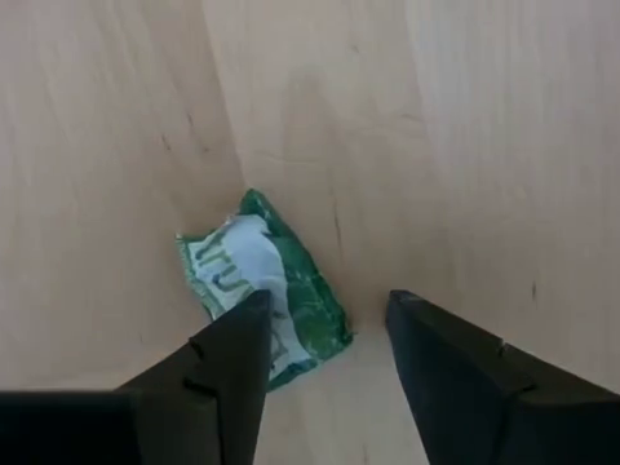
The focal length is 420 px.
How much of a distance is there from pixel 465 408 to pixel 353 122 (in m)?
0.064

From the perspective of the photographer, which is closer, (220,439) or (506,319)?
(220,439)

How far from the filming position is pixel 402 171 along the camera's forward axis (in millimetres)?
100

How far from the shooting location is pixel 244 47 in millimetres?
98

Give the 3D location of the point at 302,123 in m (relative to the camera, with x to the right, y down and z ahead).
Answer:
(-0.002, -0.026, 0.100)

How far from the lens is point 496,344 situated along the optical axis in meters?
0.075

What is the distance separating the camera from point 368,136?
10.0cm

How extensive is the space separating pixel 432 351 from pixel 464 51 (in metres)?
0.066

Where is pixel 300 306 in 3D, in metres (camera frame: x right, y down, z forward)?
(-0.003, 0.018, 0.103)

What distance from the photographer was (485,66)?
96mm

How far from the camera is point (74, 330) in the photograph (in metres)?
0.112

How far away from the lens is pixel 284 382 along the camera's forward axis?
0.352ft

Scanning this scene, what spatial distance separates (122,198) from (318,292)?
2.20 inches

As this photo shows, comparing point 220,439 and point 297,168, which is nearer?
point 220,439

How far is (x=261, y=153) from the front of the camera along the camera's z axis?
10.2 centimetres

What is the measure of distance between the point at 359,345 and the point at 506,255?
0.138ft

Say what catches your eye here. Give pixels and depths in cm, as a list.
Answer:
- crumpled green-and-white packet (280,274): 10.1 cm
